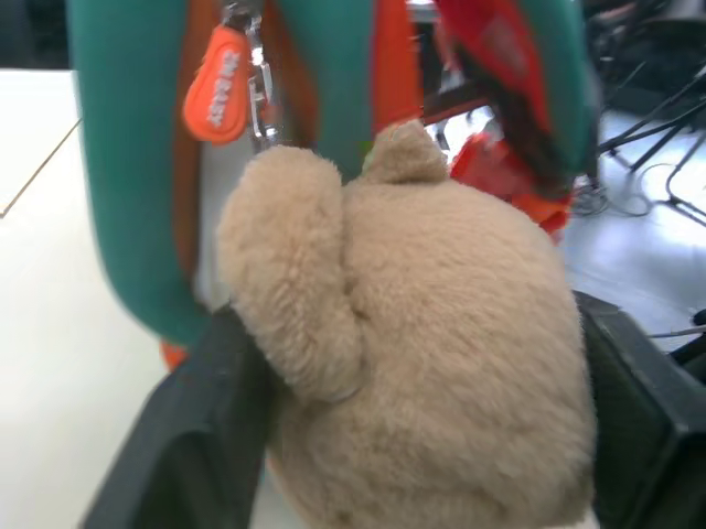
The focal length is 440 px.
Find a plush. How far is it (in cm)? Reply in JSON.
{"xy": [442, 365], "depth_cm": 6.2}
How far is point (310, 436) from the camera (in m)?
0.07
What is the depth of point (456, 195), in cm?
8.6
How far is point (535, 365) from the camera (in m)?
0.06
